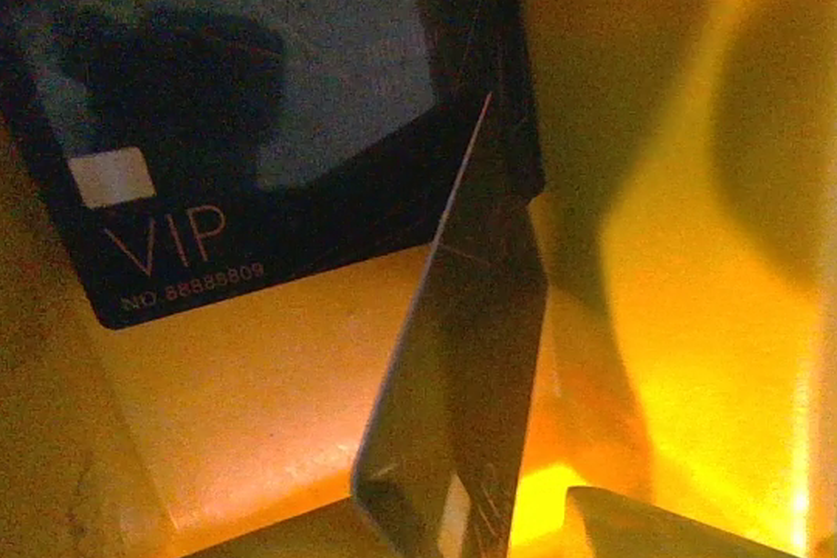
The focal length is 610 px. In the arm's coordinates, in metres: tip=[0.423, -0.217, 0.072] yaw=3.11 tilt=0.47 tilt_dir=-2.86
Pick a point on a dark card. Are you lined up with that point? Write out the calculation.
Dark card: at (464, 434)
Spot straight below the gripper: (495, 516)
Error right in the image ≈ -0.003 m
Error up in the image ≈ 0.013 m
Image right, in the arm's axes = (cos(yaw), sin(yaw)) = (cos(3.11), sin(3.11)) = (-1.000, 0.032)
Image up, in the arm's axes = (-sin(yaw), cos(yaw)) = (-0.032, -1.000)
Move = error right × image right + error up × image up = -0.003 × (-1.000, 0.032) + 0.013 × (-0.032, -1.000) = (0.003, -0.013) m
Goal = tip + move = (0.423, -0.217) + (0.003, -0.013) = (0.426, -0.230) m
Length of the move = √(0.003² + (-0.013)²) = 0.013 m
Lined up (within 0.02 m)? 0.013 < 0.02, so yes
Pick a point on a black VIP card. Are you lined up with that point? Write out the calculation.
Black VIP card: at (222, 157)
Spot straight below the gripper: (495, 516)
Error right in the image ≈ -0.031 m
Error up in the image ≈ 0.051 m
Image right, in the arm's axes = (cos(yaw), sin(yaw)) = (cos(3.11), sin(3.11)) = (-1.000, 0.032)
Image up, in the arm's axes = (-sin(yaw), cos(yaw)) = (-0.032, -1.000)
Move = error right × image right + error up × image up = -0.031 × (-1.000, 0.032) + 0.051 × (-0.032, -1.000) = (0.029, -0.052) m
Goal = tip + move = (0.423, -0.217) + (0.029, -0.052) = (0.452, -0.269) m
Length of the move = √(0.029² + (-0.052)²) = 0.060 m
Lined up (within 0.02 m)? 0.060 ≥ 0.02, so no
